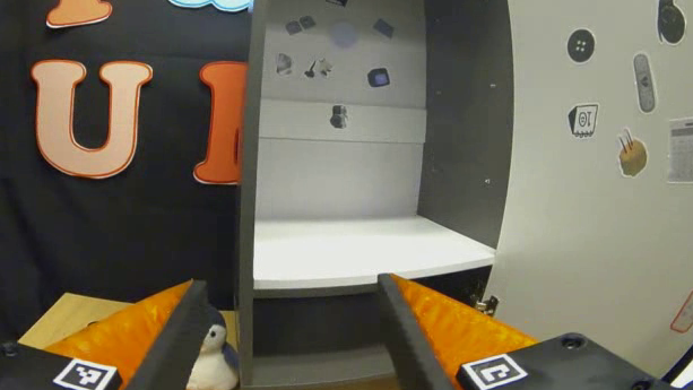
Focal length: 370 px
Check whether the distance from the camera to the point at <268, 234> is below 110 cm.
Yes

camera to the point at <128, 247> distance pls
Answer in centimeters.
72.5 cm

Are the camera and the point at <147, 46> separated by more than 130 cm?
No

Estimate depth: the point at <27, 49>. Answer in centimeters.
53.4 cm

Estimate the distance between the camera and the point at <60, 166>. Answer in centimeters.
62.9 cm

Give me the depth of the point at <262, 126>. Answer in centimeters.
60.5 cm

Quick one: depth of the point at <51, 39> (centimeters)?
54.8 cm

